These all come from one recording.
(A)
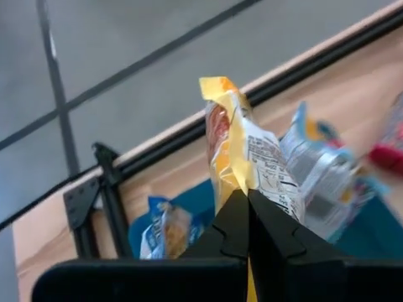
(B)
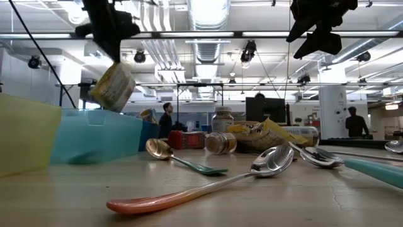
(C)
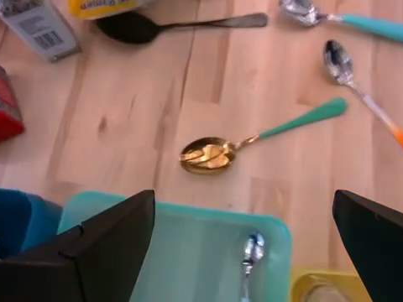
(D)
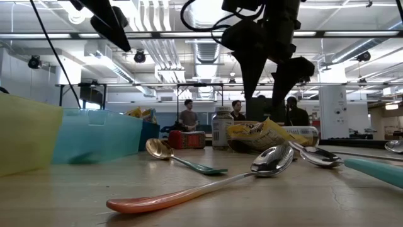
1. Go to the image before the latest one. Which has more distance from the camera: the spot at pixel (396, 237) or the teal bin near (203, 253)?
The teal bin near (203, 253).
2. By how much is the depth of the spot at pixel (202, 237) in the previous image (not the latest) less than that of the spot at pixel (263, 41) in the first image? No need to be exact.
117 cm.
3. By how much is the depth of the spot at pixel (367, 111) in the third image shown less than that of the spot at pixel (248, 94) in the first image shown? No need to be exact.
9 cm.
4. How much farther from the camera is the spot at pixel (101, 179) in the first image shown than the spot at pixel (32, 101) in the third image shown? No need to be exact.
8 cm.
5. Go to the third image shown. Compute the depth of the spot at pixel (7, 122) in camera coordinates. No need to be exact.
29 cm.
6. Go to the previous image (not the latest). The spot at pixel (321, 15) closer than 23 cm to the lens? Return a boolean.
False
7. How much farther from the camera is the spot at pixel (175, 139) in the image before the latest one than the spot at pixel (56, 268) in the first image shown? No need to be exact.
27 cm.
